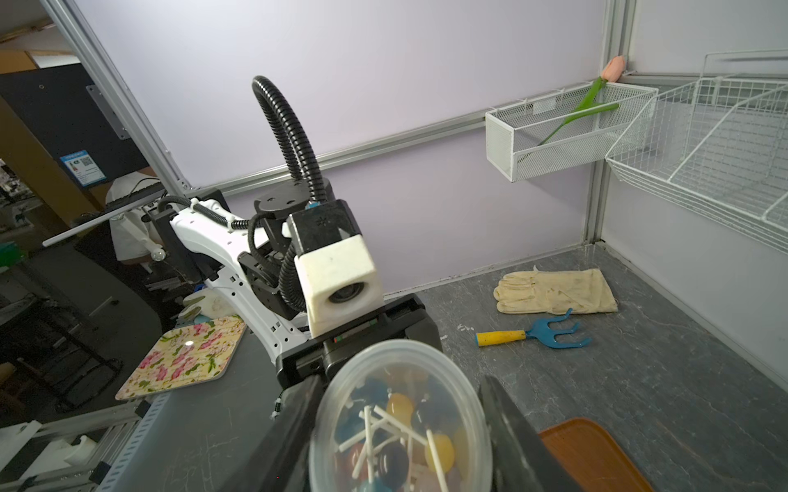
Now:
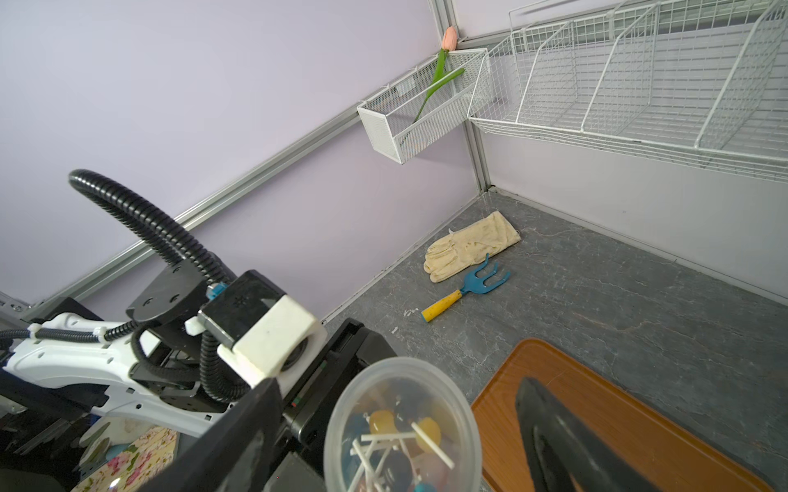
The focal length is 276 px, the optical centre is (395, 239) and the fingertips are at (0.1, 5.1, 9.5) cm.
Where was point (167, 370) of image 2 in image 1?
[267, 261]
